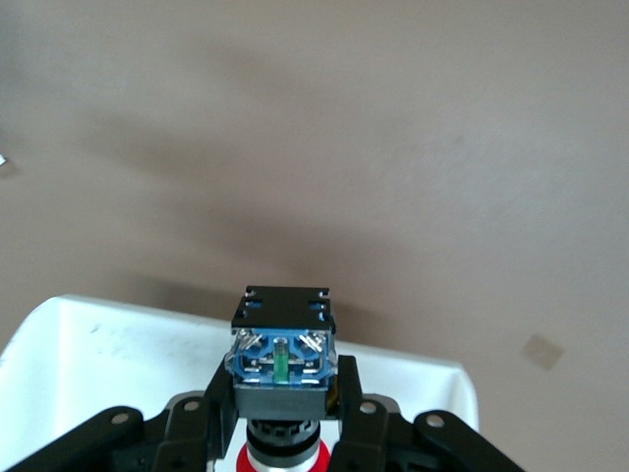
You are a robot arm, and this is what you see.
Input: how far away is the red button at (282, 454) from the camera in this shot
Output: 141 millimeters
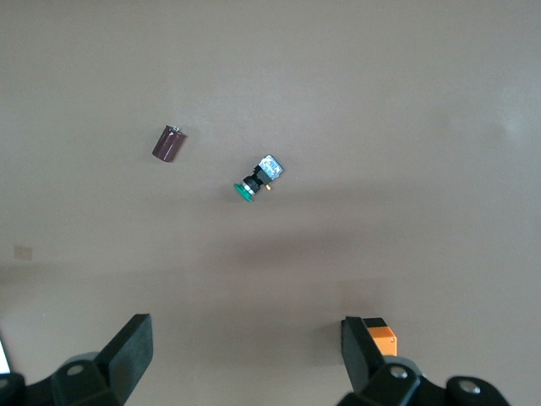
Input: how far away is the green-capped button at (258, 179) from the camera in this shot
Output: 518 millimeters
